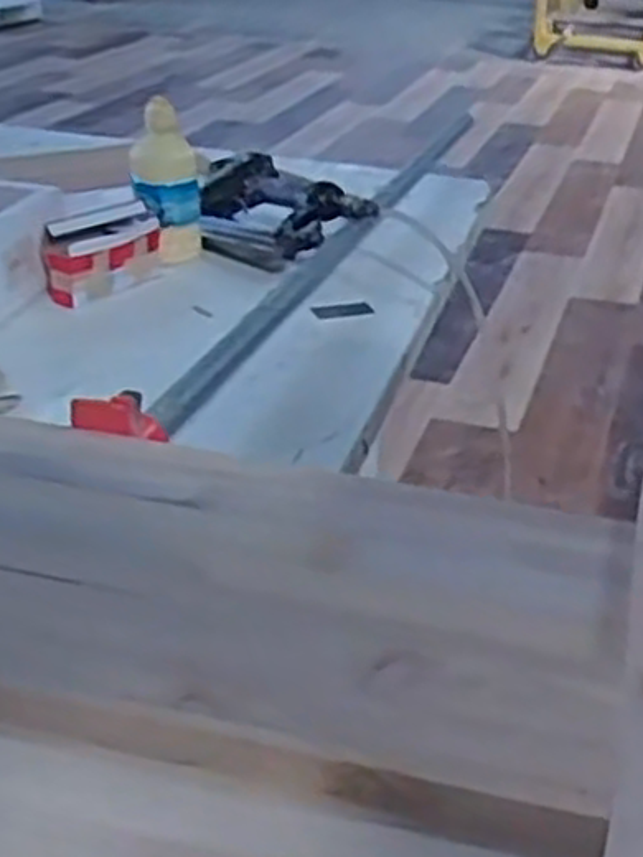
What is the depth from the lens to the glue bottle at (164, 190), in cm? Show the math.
Edges: (152, 97), (181, 263)
Physical size across the line of sight: about 18.0 cm
Size in the image = sqrt((181 - 152)^2 + (263 - 97)^2) = 169 px
Focal length: about 1120 px
Distance from the camera = focal length * physical size / size in the image = 1120 * 18.0 / 169 = 119.3 cm
